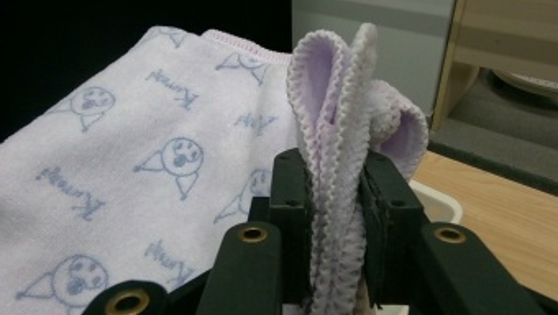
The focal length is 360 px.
> Between the spot at x=311, y=219 and the spot at x=555, y=186, what's closest to the camera? Tell me briefly.
The spot at x=311, y=219.
> Is the spot at x=89, y=56 further away from the camera than the spot at x=186, y=264? Write 1 for yes and 0 for no.
1
> Tell me the distance between the camera and the spot at x=260, y=74. Tell me briefly.
17.0 cm from the camera.
> the depth at the spot at x=329, y=266? Tell me briefly.
8.5 cm from the camera.
> please estimate depth for the spot at x=516, y=114
Tell me briefly.
Maybe 148.6 cm.
